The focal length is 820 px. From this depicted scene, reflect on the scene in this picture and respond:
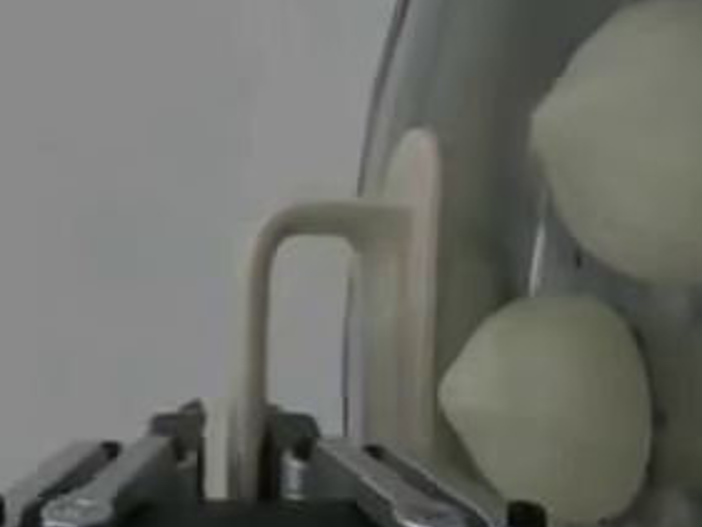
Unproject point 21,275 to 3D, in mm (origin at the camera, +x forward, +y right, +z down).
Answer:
(495, -209, 9)

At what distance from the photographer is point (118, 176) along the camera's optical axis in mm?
510

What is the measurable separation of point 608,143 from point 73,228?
0.359m

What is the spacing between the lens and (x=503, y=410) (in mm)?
275

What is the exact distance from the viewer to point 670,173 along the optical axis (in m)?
0.236

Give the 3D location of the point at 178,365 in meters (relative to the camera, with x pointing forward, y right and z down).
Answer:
(0.512, -0.110, 0.065)

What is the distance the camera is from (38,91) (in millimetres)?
501

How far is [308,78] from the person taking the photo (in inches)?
21.26

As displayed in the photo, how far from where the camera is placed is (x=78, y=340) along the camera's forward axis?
49.9 centimetres

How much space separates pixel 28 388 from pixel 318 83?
0.270 m

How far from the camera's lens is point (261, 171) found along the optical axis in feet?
1.740

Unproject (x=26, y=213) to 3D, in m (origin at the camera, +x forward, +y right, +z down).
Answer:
(0.497, -0.207, -0.031)

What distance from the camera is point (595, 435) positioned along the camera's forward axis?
0.273m

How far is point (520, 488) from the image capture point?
0.912 ft
